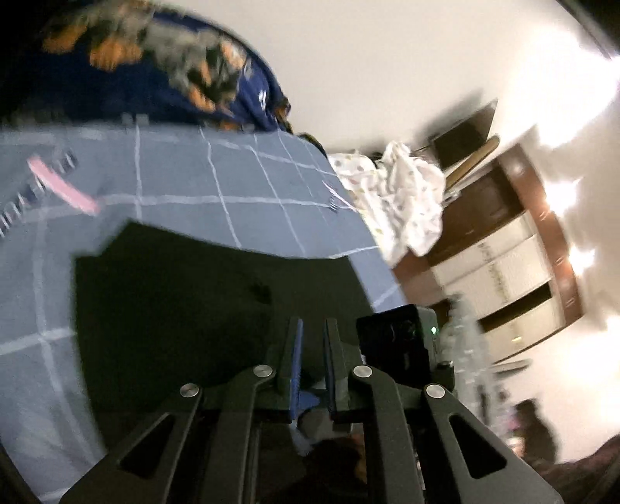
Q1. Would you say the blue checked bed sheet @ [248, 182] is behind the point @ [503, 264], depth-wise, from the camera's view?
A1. nope

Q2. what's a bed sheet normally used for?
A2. it's used to cover a mattress so it's clean and comfy to sleep on.

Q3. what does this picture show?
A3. it shows a black gripper over a dark cloth laid out on a blue checked bed sheet in a bright room.

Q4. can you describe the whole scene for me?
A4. a black gripper is reaching over a bed with a blue and white checked sheet, where a dark piece of cloth is lying flat. a dark blue floral bundle sits at the far edge of the bed, with some crumpled white fabric off to the side. the room is tilted in view, with brown and cream cabinetry and bright lights in the background.

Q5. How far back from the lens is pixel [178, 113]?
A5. roughly 272 mm

